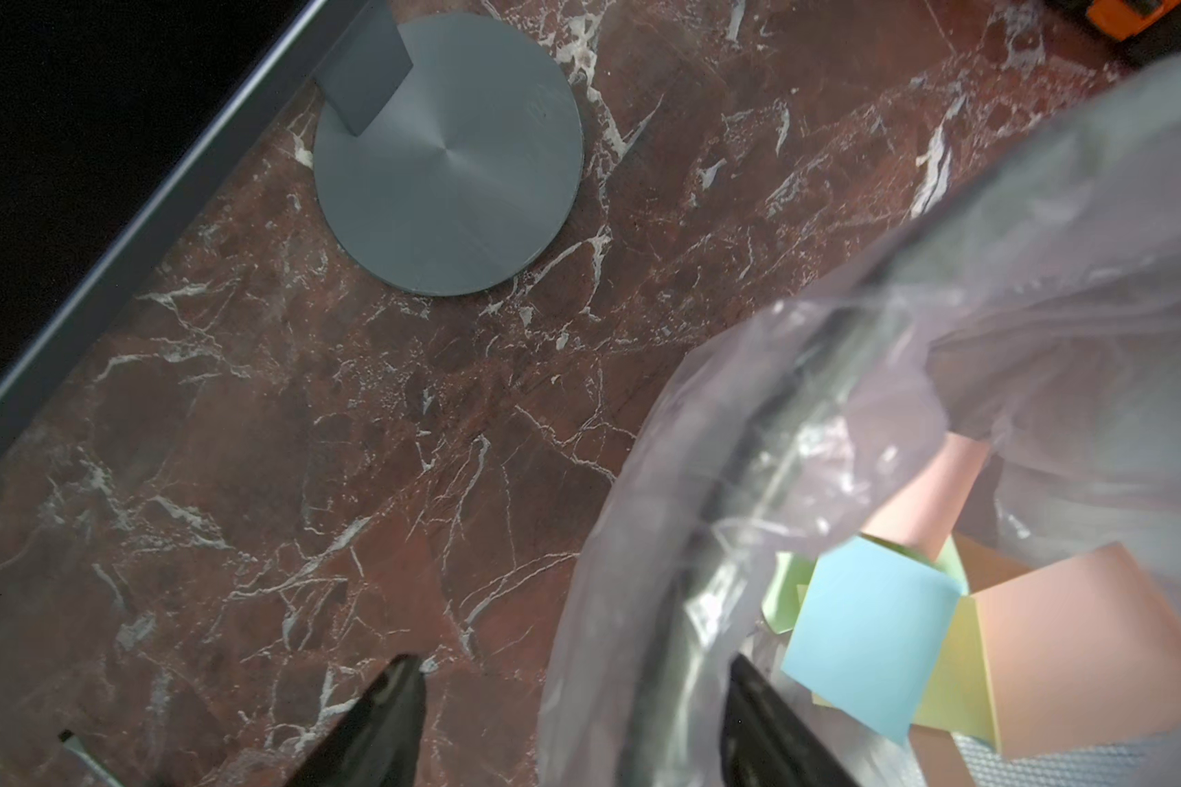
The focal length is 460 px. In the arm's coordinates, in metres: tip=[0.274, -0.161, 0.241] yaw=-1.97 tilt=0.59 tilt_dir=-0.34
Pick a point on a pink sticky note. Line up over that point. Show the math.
Pink sticky note: pixel (913, 522)
Going straight down, the gripper lands at: (581, 526)
Offset right in the picture ~ 0.148 m
Offset up in the picture ~ 0.016 m
Picture right, in the arm's axes = (cos(yaw), sin(yaw)) = (cos(-1.97), sin(-1.97)) = (-0.389, -0.921)
Picture up, in the arm's axes = (-sin(yaw), cos(yaw)) = (0.921, -0.389)
Move = offset right * picture right + offset up * picture up = 0.148 * (-0.389, -0.921) + 0.016 * (0.921, -0.389) = (-0.043, -0.143) m
Goal = tip + move = (0.274, -0.161) + (-0.043, -0.143) = (0.231, -0.304) m
Length of the move = sqrt((-0.043)**2 + (-0.143)**2) = 0.149 m
Lined up before the move (within 0.02 m)? 0.149 >= 0.02, so no
